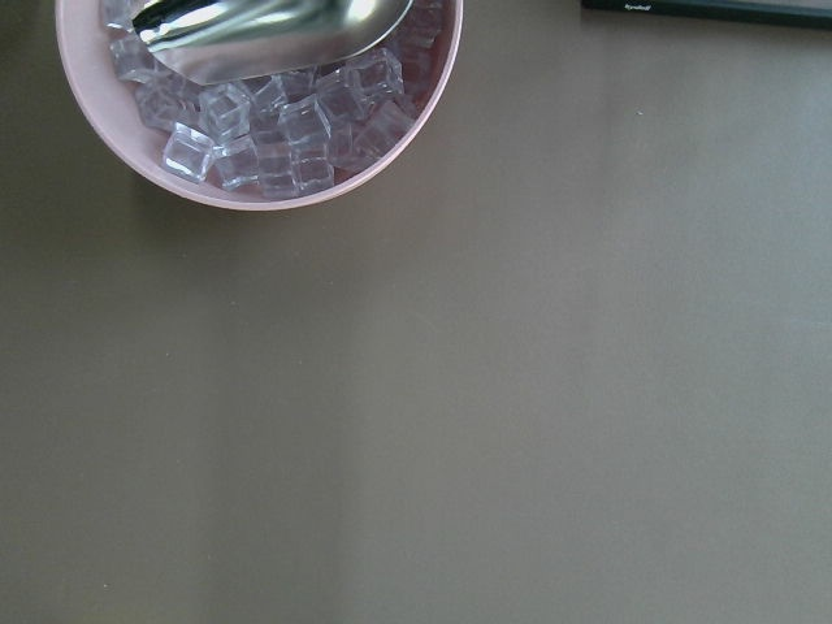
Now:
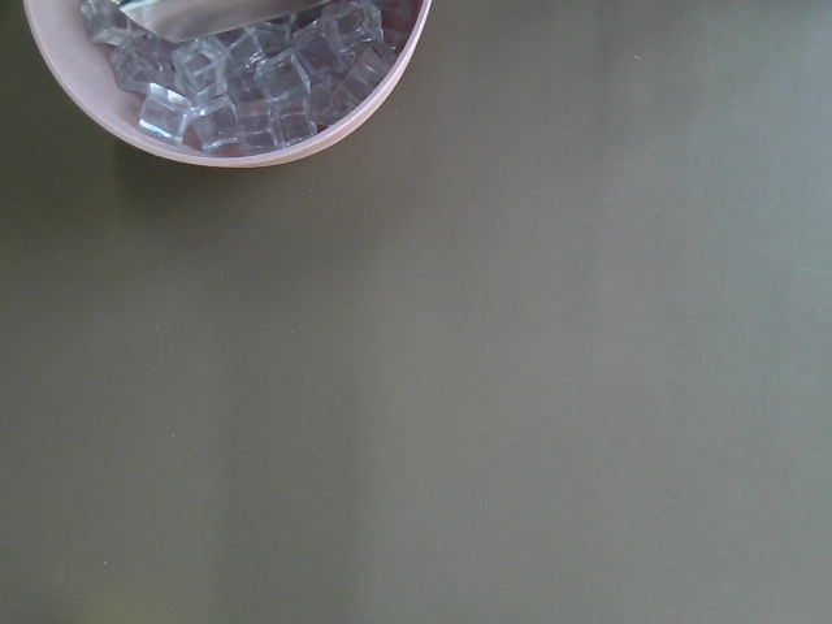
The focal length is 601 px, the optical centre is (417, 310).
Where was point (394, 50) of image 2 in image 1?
[413, 100]
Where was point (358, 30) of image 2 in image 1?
[380, 84]
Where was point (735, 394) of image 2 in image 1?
[725, 438]
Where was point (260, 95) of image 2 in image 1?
[282, 138]
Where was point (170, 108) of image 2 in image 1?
[194, 148]
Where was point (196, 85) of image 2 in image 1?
[220, 126]
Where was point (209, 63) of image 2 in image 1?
[234, 106]
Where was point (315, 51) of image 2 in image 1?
[337, 98]
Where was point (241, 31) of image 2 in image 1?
[267, 78]
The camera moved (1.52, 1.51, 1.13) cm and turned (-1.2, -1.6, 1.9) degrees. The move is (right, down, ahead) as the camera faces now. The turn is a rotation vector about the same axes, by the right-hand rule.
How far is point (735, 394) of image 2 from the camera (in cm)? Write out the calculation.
Same point in image 1: (725, 438)
Lens distortion: small
With the camera's turn undone = (725, 438) rotated by (1.2, 1.6, -1.9) degrees = (749, 416)
Disparity in y = 416 − 394 = 22 px
Pixels from centre = 416 − 310 = 106 px
Depth = (focal length × move down − pixels from centre × move ahead) / disparity = (601 × 1.51 − 106 × 1.13) / 22 = (907.51 − 119.78) / 22 = 787.73 / 22 = 35.8 cm
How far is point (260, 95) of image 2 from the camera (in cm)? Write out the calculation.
Same point in image 1: (282, 138)
Lens distortion: small
With the camera's turn undone = (282, 138) rotated by (1.2, 1.6, -1.9) degrees = (293, 130)
Disparity in y = 130 − 95 = 35 px
Pixels from centre = 130 − 310 = -180 px
Depth = (focal length × move down − pixels from centre × move ahead) / disparity = (601 × 1.51 − (-180) × 1.13) / 35 = (907.51 − (-203.4)) / 35 = 1110.91 / 35 = 31.7 cm
